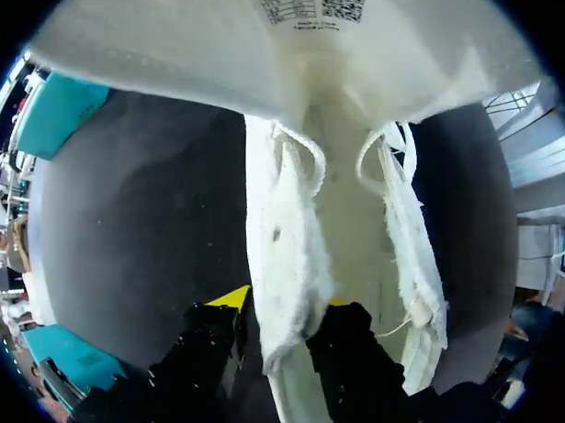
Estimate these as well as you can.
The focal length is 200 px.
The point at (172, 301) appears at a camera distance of 14.6 cm.
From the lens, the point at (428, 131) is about 15.2 cm away.
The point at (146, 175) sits 16.2 cm from the camera.
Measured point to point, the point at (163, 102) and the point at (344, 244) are 24.5 cm apart.
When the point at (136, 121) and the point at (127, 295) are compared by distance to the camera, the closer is the point at (127, 295).
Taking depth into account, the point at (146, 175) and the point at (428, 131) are 30.1 cm apart.
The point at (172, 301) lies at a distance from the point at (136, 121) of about 21.4 cm.
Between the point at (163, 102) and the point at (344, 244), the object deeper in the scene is the point at (163, 102).
